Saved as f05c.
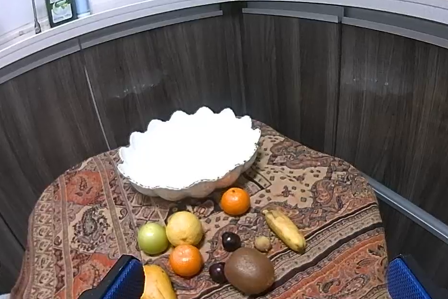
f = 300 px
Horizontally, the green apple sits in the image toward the left.
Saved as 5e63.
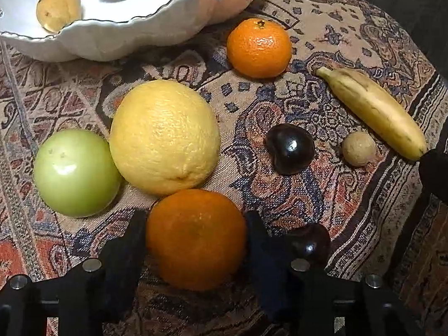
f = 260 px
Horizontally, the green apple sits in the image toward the left.
